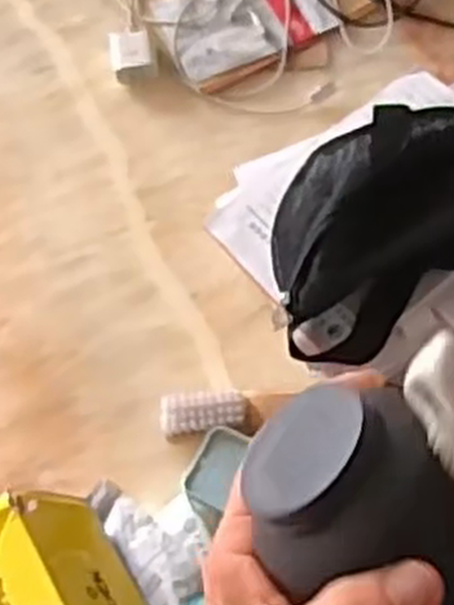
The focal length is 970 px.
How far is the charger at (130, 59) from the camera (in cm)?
96.8
